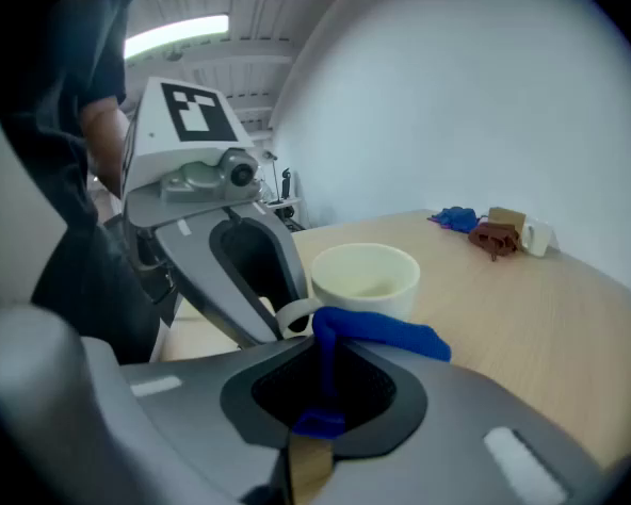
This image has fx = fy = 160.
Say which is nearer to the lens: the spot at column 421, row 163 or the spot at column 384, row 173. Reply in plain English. I'd say the spot at column 421, row 163.
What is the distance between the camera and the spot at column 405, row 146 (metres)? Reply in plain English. The depth is 0.787 m.
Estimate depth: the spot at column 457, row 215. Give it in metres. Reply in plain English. Close to 0.429 m.
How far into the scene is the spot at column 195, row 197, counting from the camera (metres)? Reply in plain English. I'd estimate 0.085 m.
